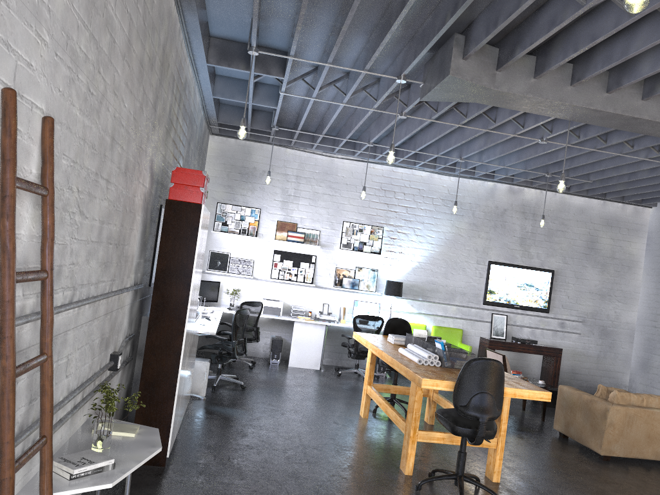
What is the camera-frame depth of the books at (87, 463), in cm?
283.4
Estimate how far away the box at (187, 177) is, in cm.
453.3
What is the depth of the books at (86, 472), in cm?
284.4
